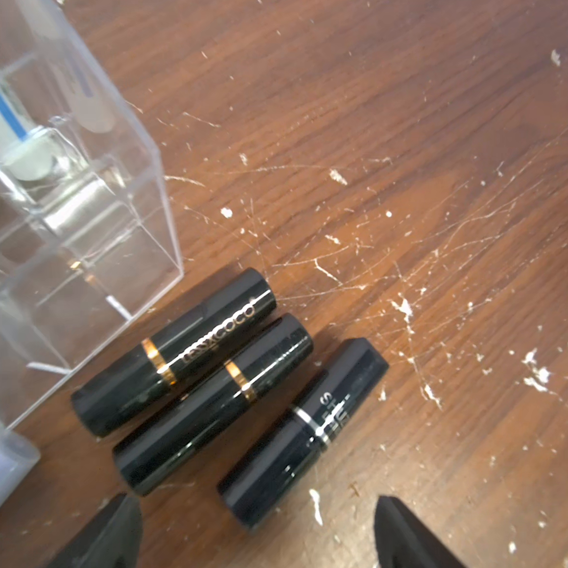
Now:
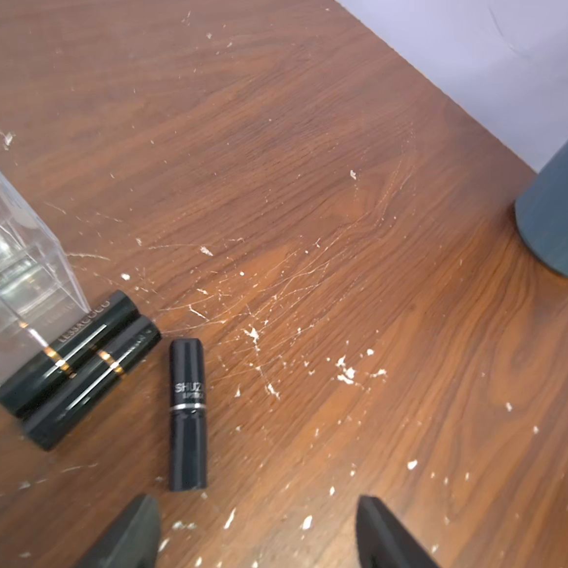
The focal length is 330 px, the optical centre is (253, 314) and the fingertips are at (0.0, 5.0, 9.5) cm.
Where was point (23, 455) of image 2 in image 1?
[102, 463]
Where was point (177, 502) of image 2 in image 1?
[302, 544]
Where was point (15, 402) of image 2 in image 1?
[98, 420]
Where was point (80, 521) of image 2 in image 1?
[175, 560]
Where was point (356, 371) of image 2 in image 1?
[552, 373]
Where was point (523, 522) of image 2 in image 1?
out of view
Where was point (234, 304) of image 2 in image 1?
[377, 261]
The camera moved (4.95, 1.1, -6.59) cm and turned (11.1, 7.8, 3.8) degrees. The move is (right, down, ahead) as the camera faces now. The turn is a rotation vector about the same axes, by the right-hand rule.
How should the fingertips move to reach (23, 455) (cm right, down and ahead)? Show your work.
In image 1: (102, 463)
Lens distortion: small
With the camera's turn undone = (102, 463) rotated by (-11.1, -7.8, -3.8) degrees = (34, 580)
Disparity in y = 580 - 455 = 125 px
Pixels from centre = 580 - 314 = 266 px
Depth = (focal length * move down - pixels from centre * move ahead) / disparity = (330 * 1.1 - 266 * (-6.59)) / 125 = (363 - (-1752.94)) / 125 = 2115.94 / 125 = 16.9 cm
Right of the camera: about -11.8 cm
Down from the camera: about 6.7 cm
From the fingertips = (right, down, depth) - fingertips = (-11.8, 6.7, 16.9) - (0.0, 5.0, 9.5) = (-11.8, 1.7, 7.4) cm
If I closed now, would that point be between the fingertips? no
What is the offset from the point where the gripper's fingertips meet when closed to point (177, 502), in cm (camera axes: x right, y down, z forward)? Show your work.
In image 1: (302, 544)
Lens distortion: small
With the camera's turn undone = (302, 544) rotated by (-11.1, -7.8, -3.8) degrees = (281, 647)
Disparity in y = 647 - 502 = 145 px
Pixels from centre = 647 - 314 = 333 px
Depth = (focal length * move down - pixels from centre * move ahead) / disparity = (330 * 1.1 - 333 * (-6.59)) / 145 = (363 - (-2194.47)) / 145 = 2557.47 / 145 = 17.6 cm
Right of the camera: about -4.0 cm
Down from the camera: about 9.3 cm
From the fingertips = (right, down, depth) - fingertips = (-4.0, 9.3, 17.6) - (0.0, 5.0, 9.5) = (-4.0, 4.3, 8.1) cm
If I closed now, would that point be between the fingertips? no
